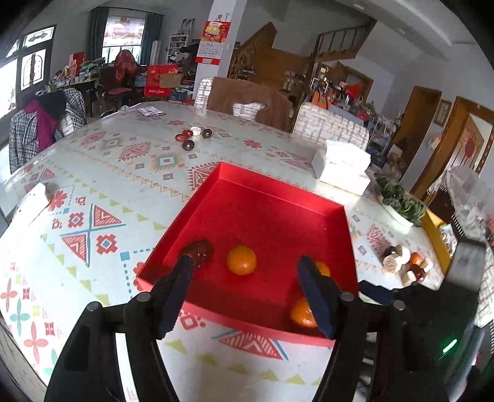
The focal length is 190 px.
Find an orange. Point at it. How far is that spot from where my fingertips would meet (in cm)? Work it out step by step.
Where the fingertips would meet: pixel (245, 258), depth ~ 13.1 cm
Orange: pixel (241, 260), depth ~ 19.6 cm
Forward = object depth - fingertip depth = 19.6 - 13.1 = 6.5 cm
Right of the fingertips ~ -0.4 cm
Down from the fingertips ~ 2.0 cm
Straight-line distance = sqrt(forward**2 + right**2 + down**2) = sqrt(6.5**2 + (-0.4)**2 + 2.0**2) = 6.8 cm
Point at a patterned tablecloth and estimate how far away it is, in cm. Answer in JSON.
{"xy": [93, 192], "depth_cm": 24.0}
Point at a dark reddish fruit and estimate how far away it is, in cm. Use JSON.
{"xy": [199, 250], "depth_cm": 19.5}
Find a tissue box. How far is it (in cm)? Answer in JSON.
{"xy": [341, 165], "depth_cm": 39.4}
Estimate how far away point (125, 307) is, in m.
0.062
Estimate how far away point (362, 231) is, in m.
0.327
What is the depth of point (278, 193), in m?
0.324
